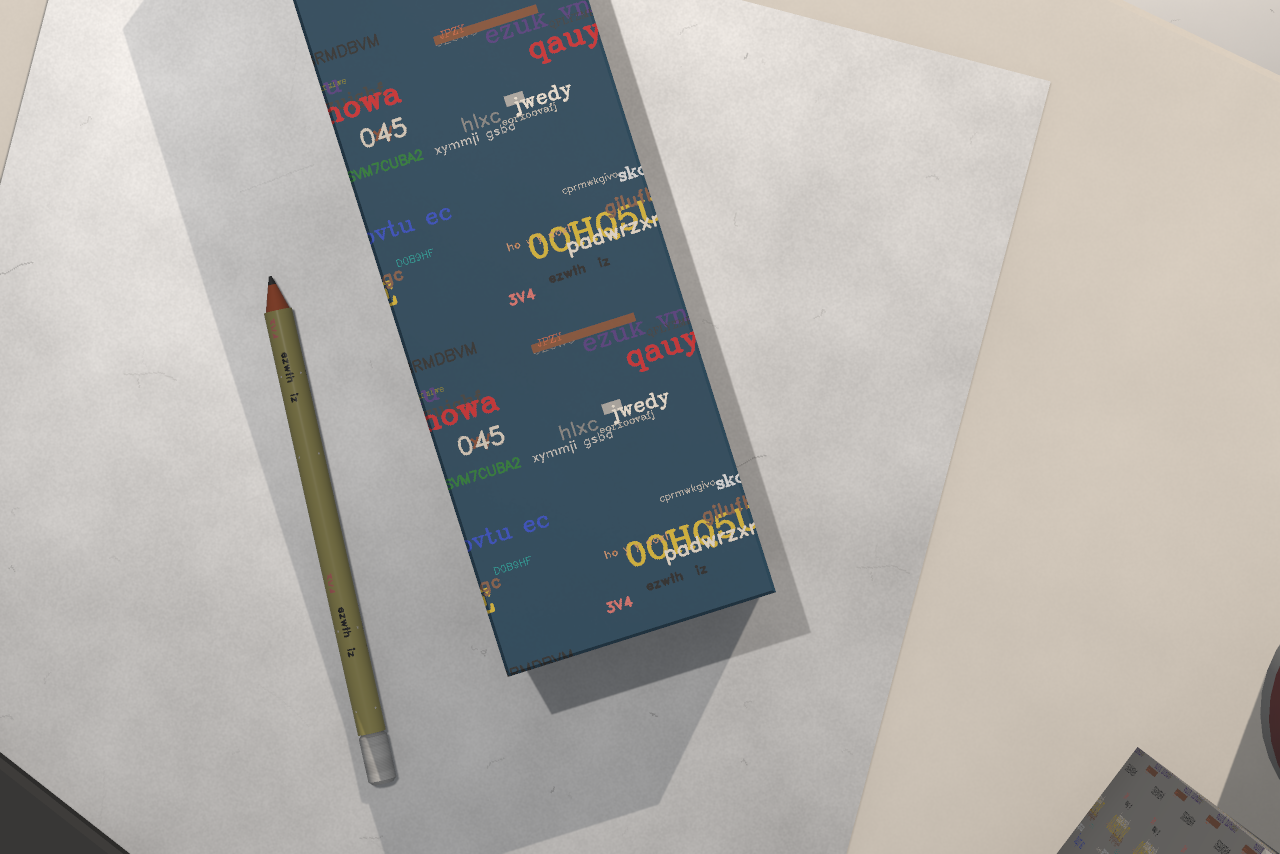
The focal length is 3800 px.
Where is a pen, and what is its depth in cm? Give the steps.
Pixel: (328, 538)
Edge pixels: (270, 276), (383, 783)
Size in the image = √((383 - 270)² + (783 - 276)²) = 519 px
Physical size ≈ 13.4 cm
Depth = focal length · physical size / size in the image = 3800 · 13.4 / 519 = 98.1 cm
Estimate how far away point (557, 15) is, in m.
0.919
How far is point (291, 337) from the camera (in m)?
0.980
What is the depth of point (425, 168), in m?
0.920
